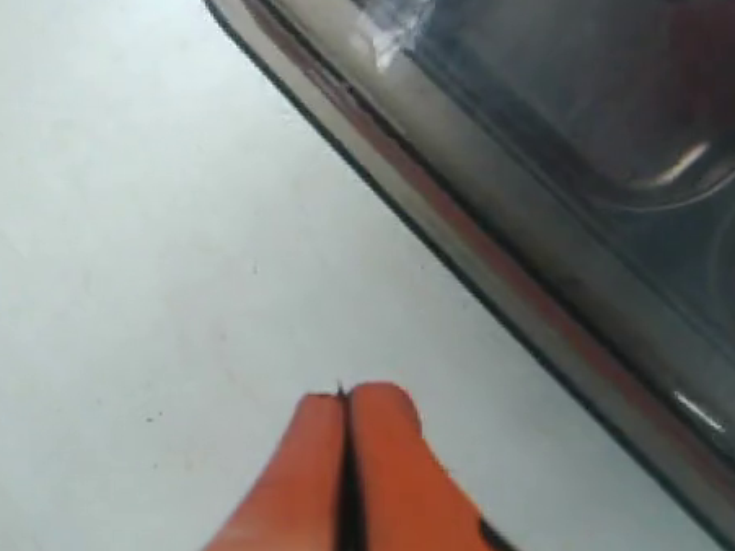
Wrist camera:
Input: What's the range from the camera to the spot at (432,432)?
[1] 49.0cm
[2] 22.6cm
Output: [2]
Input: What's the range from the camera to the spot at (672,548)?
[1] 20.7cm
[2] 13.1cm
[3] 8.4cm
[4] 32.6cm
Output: [1]
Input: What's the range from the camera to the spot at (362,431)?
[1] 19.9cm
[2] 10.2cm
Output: [2]
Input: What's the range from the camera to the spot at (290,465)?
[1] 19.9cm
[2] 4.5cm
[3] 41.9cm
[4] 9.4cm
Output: [4]
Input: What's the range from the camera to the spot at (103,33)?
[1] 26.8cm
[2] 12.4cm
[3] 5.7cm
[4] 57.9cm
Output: [1]
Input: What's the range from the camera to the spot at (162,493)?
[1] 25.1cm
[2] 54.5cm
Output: [1]
